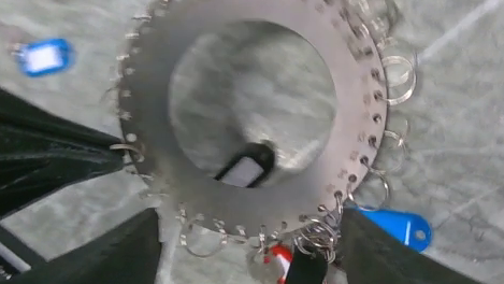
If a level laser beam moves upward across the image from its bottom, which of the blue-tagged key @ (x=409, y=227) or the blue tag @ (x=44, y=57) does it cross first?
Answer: the blue-tagged key
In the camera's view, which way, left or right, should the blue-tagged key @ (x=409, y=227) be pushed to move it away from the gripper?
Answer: right
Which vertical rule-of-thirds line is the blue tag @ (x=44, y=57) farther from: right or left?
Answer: right
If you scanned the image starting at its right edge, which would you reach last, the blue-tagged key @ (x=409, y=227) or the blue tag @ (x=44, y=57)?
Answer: the blue tag
